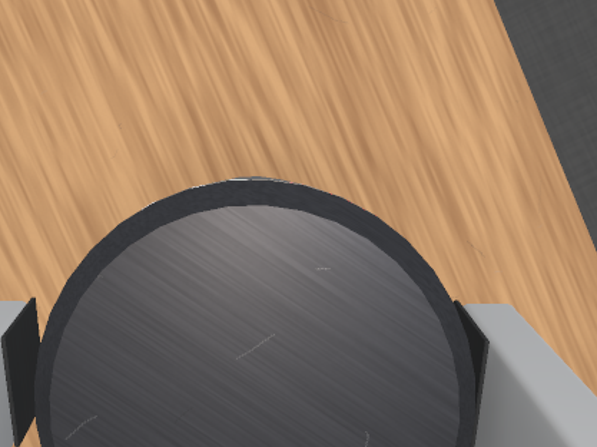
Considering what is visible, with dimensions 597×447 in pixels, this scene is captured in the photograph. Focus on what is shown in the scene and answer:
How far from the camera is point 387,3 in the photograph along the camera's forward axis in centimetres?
20.2

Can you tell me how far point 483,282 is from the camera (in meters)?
0.213

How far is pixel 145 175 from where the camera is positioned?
0.201 meters

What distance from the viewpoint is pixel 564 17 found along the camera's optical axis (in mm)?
207

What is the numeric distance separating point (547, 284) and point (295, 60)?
0.374ft

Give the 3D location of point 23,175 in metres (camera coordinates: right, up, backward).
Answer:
(-0.094, 0.016, -0.198)

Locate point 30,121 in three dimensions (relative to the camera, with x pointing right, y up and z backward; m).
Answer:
(-0.091, 0.035, -0.196)

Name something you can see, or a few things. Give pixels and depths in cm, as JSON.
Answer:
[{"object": "can", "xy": [255, 378], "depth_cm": 9.7}]

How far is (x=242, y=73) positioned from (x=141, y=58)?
0.035m

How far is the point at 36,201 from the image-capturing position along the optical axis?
19.9 cm

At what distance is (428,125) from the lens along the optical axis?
0.207 metres

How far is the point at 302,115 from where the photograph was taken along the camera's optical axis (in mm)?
203

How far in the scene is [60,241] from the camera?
201 mm
